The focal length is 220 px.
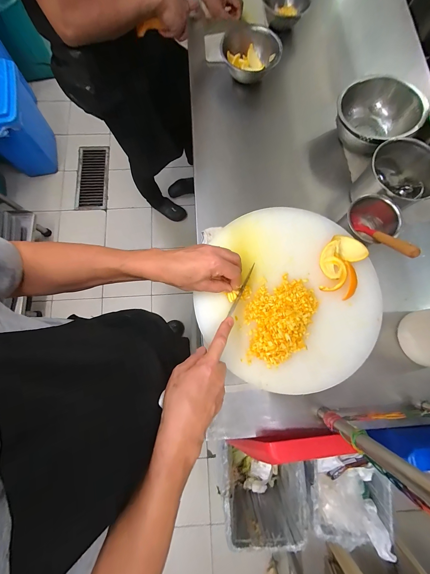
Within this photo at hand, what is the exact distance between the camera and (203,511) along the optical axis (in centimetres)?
121.1

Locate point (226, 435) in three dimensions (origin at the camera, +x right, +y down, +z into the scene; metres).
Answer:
(0.024, 0.317, 0.478)

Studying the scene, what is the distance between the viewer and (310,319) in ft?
1.403

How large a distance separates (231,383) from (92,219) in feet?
5.100

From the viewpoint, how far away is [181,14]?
0.595 meters

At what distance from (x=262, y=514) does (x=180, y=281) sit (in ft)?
3.129

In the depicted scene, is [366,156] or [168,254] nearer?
[168,254]

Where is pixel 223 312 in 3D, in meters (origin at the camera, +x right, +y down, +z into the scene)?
(0.017, 0.049, 0.430)

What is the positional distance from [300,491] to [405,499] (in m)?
0.973

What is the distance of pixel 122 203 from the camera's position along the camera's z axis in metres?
1.545

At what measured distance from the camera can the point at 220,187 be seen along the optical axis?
1.213 m

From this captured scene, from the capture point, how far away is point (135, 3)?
51.7 cm

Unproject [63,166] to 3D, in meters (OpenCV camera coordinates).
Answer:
(-1.110, -0.885, 1.644)

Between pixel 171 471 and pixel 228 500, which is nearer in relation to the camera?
pixel 171 471

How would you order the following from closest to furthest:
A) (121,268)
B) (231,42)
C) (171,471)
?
(171,471)
(121,268)
(231,42)

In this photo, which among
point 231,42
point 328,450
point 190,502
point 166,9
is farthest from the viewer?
point 190,502

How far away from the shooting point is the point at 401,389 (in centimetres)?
53.6

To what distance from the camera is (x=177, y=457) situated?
26.9cm

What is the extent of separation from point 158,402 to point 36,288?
0.263 meters

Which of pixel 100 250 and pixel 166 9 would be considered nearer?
pixel 100 250

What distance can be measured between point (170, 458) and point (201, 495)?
1.340 meters

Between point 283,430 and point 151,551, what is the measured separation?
319 millimetres

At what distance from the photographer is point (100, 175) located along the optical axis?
5.271ft
